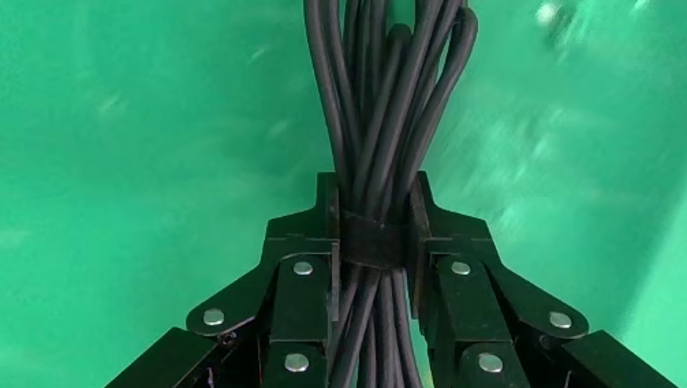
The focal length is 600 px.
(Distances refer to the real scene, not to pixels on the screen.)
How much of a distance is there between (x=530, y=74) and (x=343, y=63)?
0.06 m

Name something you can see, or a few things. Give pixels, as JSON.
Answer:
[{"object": "data cable", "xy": [383, 107]}]

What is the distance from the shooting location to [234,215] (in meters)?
0.18

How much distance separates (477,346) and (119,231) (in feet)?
0.39

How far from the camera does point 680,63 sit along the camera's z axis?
0.540 feet

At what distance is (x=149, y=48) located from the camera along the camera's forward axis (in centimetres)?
16.4

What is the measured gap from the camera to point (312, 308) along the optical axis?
4.27 inches

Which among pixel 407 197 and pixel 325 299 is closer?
pixel 325 299

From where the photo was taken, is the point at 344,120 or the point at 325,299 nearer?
the point at 325,299

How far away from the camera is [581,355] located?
99mm

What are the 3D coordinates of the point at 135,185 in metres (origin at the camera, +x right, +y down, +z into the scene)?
(-0.061, -0.003, 0.174)

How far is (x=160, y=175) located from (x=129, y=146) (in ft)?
0.04

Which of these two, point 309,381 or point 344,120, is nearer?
point 309,381

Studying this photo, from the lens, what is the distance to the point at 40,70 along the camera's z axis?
166mm

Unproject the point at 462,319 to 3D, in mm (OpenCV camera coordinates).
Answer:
(21, 22, 105)

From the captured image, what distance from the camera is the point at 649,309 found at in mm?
182

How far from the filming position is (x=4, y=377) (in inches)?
7.43

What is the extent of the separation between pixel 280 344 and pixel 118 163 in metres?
0.10
